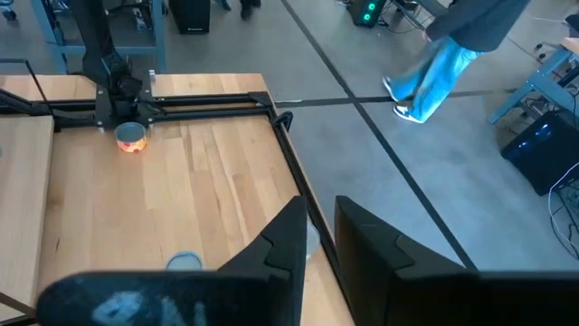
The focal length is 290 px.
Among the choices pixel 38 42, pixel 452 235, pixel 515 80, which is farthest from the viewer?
pixel 515 80

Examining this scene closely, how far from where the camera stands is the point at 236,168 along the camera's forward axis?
712mm

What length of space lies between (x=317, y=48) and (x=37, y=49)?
2.220 m

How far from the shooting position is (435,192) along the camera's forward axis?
2051 millimetres

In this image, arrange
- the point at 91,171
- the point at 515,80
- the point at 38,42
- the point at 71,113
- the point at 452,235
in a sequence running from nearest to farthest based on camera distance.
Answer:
the point at 91,171
the point at 71,113
the point at 452,235
the point at 38,42
the point at 515,80

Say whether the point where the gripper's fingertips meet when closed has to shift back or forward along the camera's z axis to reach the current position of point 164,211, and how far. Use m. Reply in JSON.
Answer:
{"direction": "forward", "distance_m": 0.493}

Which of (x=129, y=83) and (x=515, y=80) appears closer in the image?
(x=129, y=83)

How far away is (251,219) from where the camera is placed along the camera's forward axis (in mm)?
639

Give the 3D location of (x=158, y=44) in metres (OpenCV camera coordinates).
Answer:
(-0.829, -0.738, 1.857)

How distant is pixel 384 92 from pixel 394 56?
2.536 ft

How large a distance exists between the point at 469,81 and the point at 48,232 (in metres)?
3.826

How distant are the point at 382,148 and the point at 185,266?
191.8cm

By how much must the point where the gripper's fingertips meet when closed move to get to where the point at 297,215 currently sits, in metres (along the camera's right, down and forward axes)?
(-0.008, -0.002, -0.022)

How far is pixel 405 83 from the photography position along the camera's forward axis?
244.2 cm

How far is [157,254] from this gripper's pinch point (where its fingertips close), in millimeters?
530

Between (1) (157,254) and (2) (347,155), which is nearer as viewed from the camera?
(1) (157,254)

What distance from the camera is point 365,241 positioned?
2.93 inches

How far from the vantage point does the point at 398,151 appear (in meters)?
2.225

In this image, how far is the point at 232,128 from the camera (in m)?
0.793

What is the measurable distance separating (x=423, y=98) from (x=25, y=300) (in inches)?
93.32

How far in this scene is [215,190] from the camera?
2.167 ft

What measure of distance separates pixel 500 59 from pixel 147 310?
4.910m

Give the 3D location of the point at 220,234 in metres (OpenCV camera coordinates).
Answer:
(-0.141, 0.149, 0.601)

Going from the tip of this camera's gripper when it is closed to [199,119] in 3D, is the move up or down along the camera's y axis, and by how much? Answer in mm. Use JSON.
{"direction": "up", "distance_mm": 128}

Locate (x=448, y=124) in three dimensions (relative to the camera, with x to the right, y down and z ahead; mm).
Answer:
(1428, -329, 2625)

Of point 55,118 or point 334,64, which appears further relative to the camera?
point 334,64

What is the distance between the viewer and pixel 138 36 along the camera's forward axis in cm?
190.0
